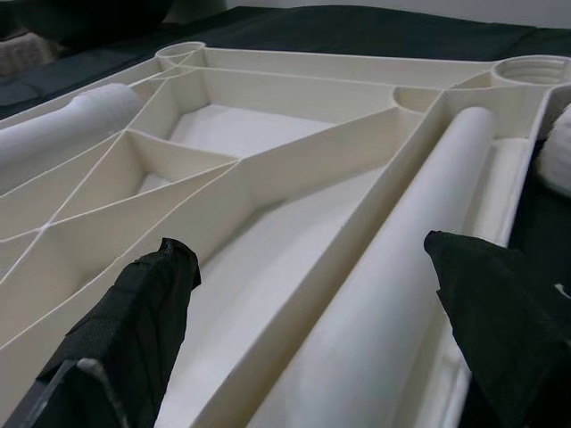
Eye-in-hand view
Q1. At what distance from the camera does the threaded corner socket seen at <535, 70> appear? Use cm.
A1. I'd say 24.3 centimeters.

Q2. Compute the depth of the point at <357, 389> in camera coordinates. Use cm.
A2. I'd say 9.8 centimeters.

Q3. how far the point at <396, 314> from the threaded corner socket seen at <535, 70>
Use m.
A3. Roughly 0.223 meters in a straight line.

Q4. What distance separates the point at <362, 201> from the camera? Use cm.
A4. 15.4 centimeters or so.

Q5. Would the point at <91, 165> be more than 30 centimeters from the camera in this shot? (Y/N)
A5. N

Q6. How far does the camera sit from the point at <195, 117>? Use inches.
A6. I'd say 12.6 inches.

